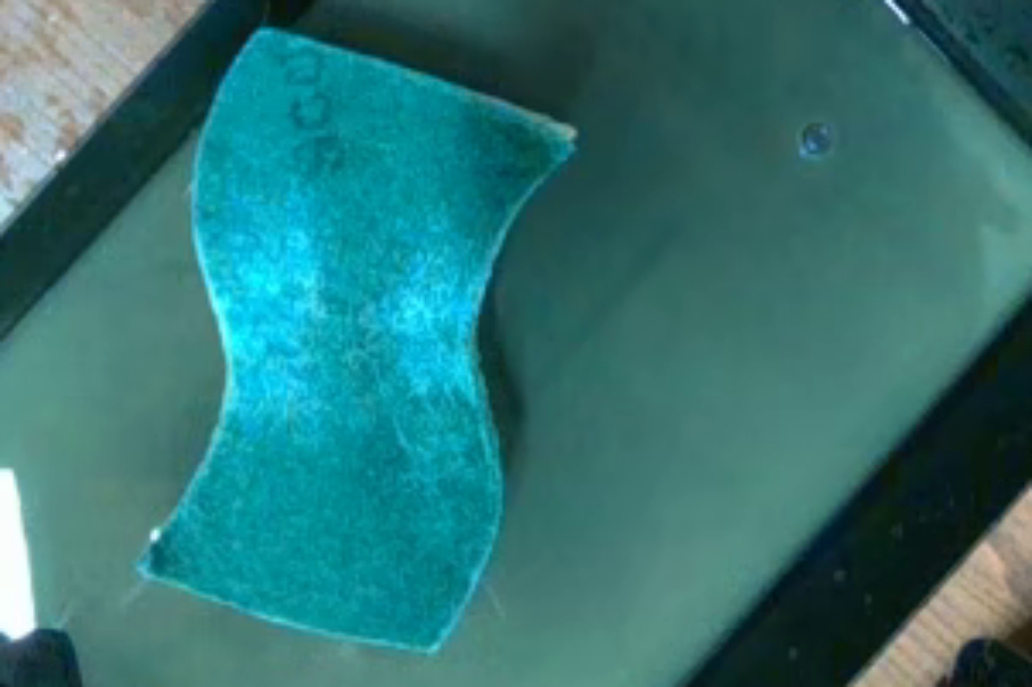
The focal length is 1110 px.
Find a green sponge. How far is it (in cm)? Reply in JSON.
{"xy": [343, 336], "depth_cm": 22.3}
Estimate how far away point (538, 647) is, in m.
0.265
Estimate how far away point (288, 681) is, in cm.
25.8
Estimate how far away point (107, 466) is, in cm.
24.8
